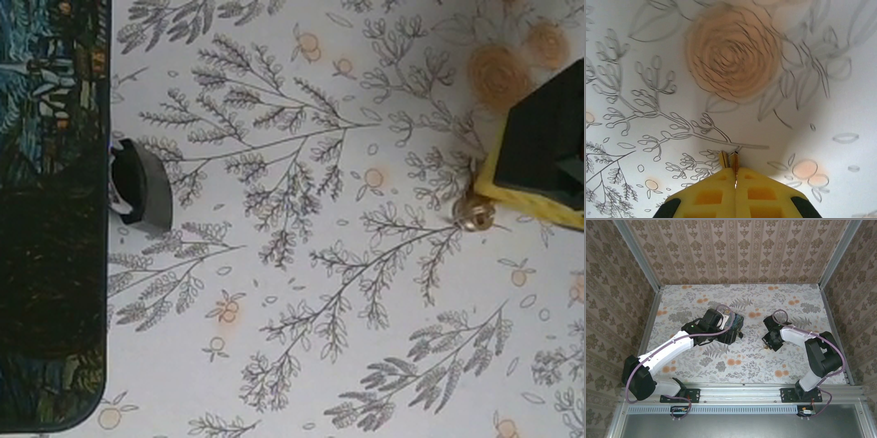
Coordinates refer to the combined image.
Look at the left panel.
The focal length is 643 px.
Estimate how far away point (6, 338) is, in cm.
16.8
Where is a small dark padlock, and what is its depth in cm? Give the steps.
Position in the image: (140, 184)
Endpoints: (140, 145), (140, 228)
Apparent size = 228 - 145 = 83 px
Real size ≈ 3.2 cm
Distance = focal length * real size / apparent size = 643 * 3.2 / 83 = 24.8 cm
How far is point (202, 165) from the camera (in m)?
0.272
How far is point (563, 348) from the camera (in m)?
0.315
